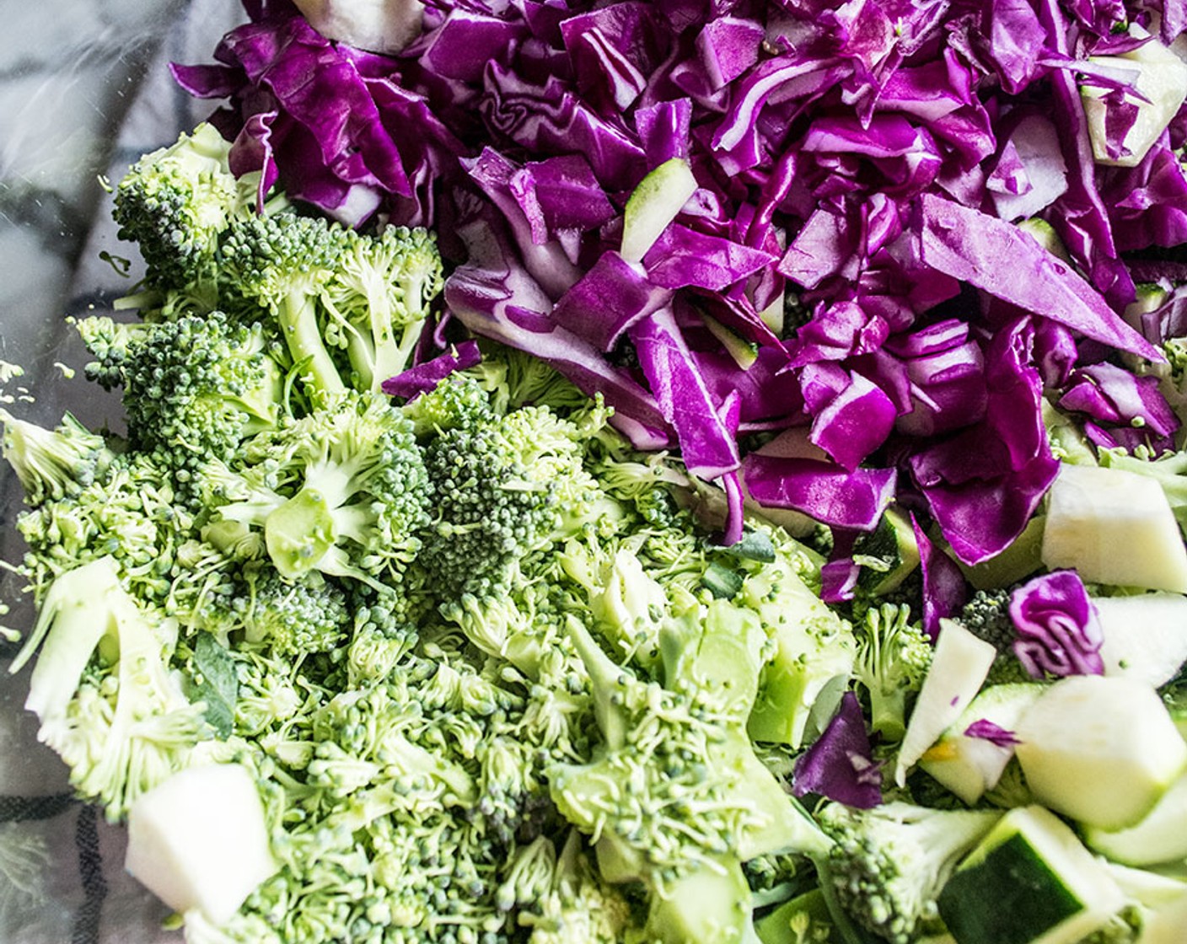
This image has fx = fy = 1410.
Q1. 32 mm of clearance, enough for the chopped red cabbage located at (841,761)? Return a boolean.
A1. True

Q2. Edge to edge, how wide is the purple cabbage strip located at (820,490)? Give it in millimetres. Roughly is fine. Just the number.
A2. 11

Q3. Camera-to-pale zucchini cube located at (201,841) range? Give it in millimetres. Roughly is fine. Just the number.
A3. 211

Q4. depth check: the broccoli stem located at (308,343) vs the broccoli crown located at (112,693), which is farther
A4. broccoli stem

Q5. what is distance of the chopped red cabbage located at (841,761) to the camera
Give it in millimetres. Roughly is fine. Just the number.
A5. 247

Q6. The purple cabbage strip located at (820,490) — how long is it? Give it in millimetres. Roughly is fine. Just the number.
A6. 29

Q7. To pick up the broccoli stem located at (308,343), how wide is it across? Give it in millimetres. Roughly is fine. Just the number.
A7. 6

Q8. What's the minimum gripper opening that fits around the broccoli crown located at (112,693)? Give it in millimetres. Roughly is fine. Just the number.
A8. 23

